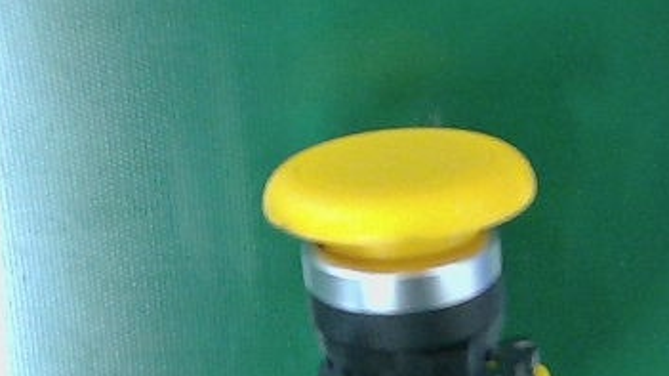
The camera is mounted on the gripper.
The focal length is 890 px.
Sanity check: how long is the yellow-capped button at <384, 197> really? In cm, please. Digits only.
4.2

Estimate how far from the lens the yellow-capped button at <384, 197> is. In cm, please. Digits only.
13.2

